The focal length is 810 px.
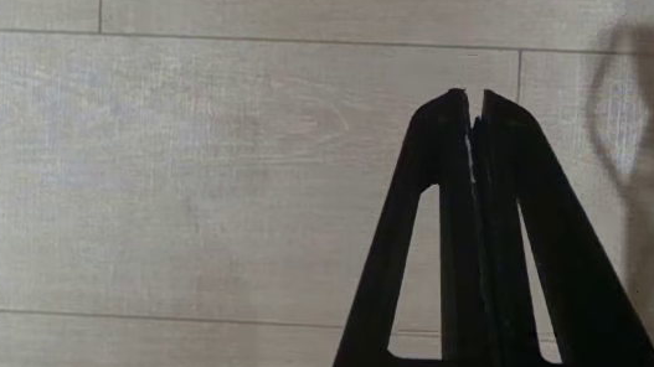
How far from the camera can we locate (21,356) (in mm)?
595

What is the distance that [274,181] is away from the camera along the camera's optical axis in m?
0.560

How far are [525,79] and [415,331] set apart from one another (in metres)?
0.188

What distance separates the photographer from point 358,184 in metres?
0.553

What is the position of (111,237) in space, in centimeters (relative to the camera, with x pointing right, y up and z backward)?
(-14.8, -3.7, -57.8)

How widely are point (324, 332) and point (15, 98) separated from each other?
26.8 cm

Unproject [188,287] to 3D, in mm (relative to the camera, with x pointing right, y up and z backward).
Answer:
(-95, -71, -575)

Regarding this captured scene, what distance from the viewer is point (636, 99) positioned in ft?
1.724

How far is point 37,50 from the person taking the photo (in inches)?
22.40

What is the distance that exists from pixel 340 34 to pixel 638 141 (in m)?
0.214

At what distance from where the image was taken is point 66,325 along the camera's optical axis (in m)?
0.589

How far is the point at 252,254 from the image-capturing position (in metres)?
0.567

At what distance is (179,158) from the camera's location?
0.566m

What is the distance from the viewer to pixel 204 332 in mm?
577

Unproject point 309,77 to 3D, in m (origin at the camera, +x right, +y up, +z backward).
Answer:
(-0.011, 0.073, -0.549)

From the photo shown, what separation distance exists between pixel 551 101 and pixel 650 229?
0.112m

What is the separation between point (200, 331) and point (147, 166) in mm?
121

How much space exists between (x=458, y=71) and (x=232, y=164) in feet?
0.547

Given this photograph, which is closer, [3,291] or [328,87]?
[328,87]

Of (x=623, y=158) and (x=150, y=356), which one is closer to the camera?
(x=623, y=158)
